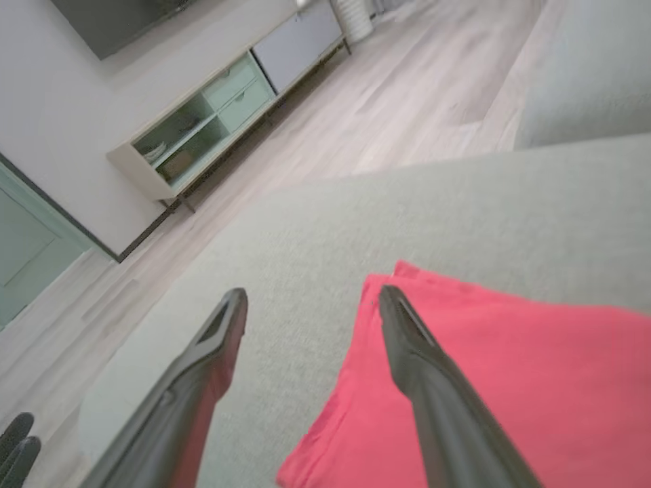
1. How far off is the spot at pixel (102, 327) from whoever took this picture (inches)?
about 59.3 inches
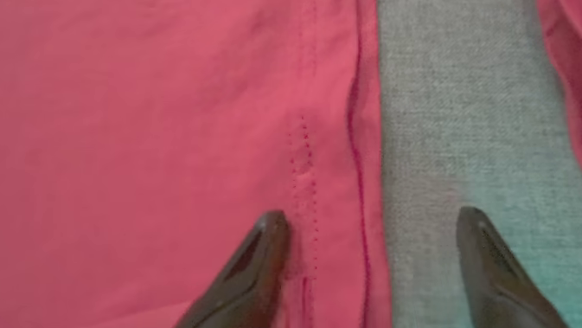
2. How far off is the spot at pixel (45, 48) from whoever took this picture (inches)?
about 5.7 inches
